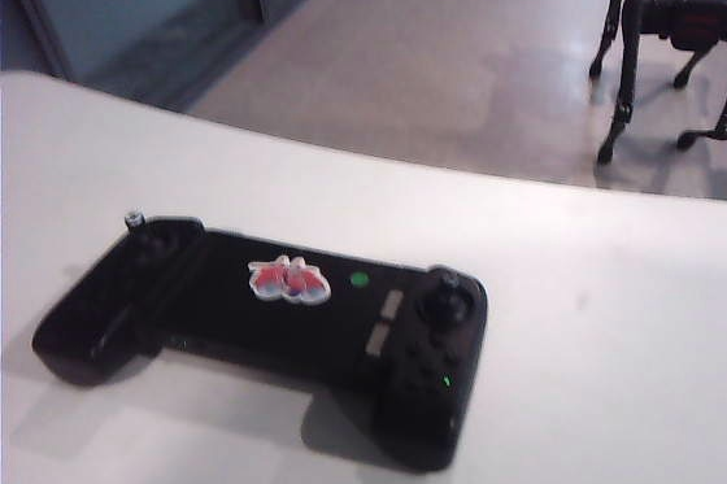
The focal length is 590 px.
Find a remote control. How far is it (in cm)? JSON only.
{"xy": [279, 331], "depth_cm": 30.2}
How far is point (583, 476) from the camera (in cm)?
27.9
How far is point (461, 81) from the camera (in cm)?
198.8
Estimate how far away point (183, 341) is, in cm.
30.6
